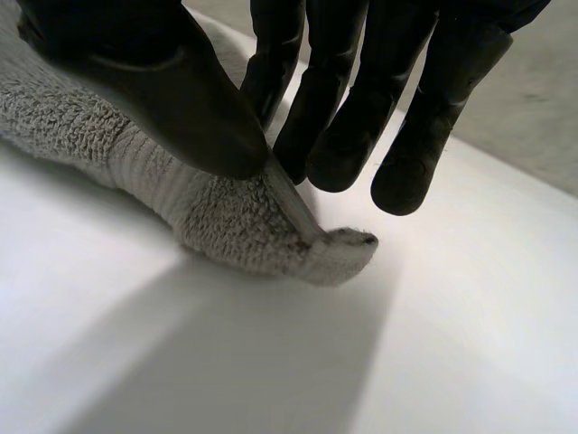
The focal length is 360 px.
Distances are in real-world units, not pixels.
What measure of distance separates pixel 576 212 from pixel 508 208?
16.1 centimetres

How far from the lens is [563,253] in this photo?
16.42 inches

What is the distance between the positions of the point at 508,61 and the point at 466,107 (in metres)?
0.087

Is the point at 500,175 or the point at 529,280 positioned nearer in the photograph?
the point at 529,280

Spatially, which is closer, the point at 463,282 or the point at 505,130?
the point at 463,282

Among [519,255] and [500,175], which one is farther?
[500,175]

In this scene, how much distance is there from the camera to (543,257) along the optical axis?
397mm

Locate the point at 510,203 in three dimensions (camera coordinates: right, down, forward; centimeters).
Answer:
(30.4, -1.4, 47.7)

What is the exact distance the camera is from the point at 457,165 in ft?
1.708

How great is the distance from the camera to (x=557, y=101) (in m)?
0.554

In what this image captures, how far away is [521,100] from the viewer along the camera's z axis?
0.573 m

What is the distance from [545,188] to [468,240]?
0.976 feet

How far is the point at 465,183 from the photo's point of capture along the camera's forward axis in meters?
0.479

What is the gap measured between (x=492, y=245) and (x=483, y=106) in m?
0.327

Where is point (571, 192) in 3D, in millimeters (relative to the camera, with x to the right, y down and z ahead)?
(475, -36, 586)

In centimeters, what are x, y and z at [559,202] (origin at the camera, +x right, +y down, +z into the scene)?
(41.7, -1.7, 53.7)

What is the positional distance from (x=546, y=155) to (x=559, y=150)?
18 millimetres

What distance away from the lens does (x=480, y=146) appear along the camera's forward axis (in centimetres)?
62.3

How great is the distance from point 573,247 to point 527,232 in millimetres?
69

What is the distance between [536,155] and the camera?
590 mm

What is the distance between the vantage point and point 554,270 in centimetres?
38.4
